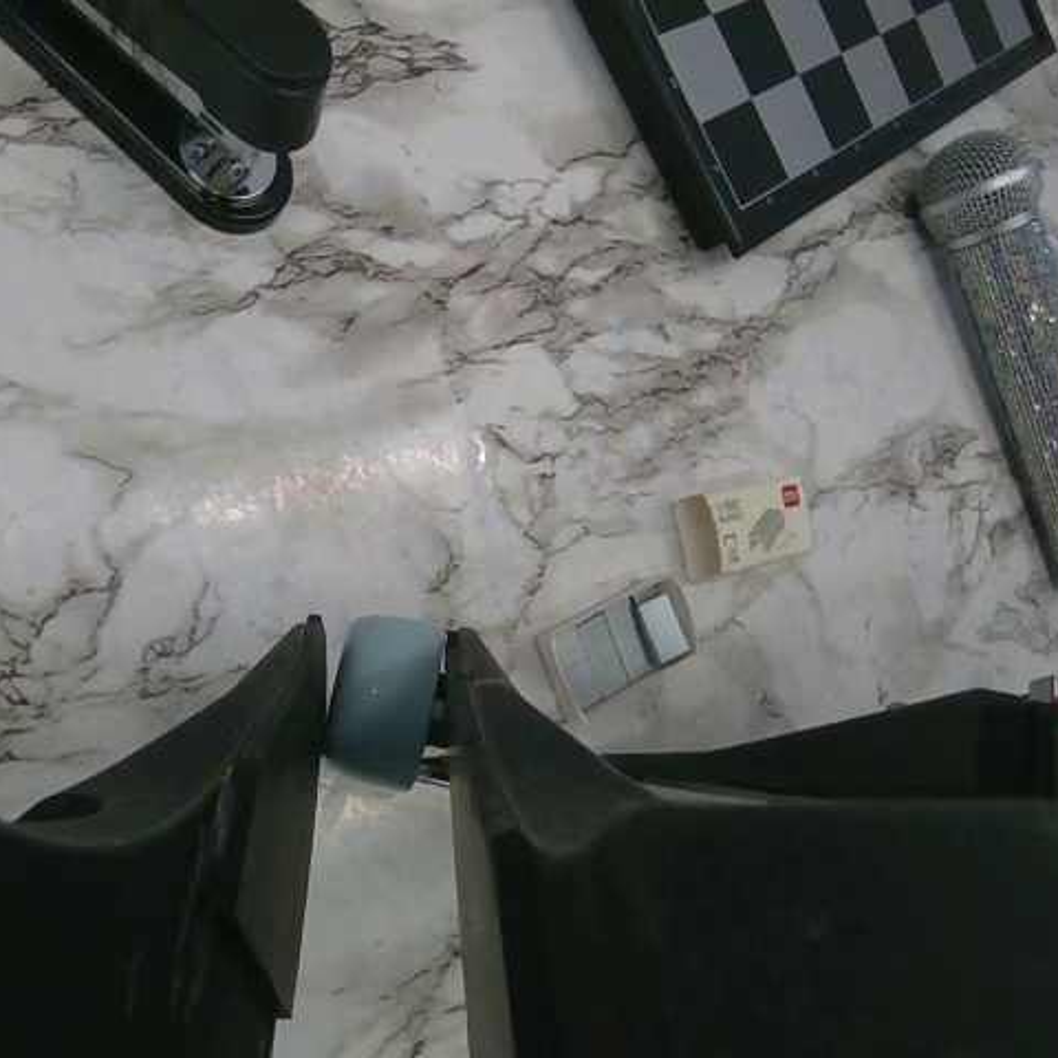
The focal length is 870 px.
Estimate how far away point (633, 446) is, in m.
0.317
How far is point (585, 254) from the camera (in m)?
0.317
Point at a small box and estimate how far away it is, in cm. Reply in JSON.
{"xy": [735, 530], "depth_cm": 31.2}
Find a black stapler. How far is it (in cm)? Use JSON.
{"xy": [206, 89], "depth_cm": 20.9}
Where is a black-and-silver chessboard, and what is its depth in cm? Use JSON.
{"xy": [770, 104], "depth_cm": 34.6}
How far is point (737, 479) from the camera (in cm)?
34.0
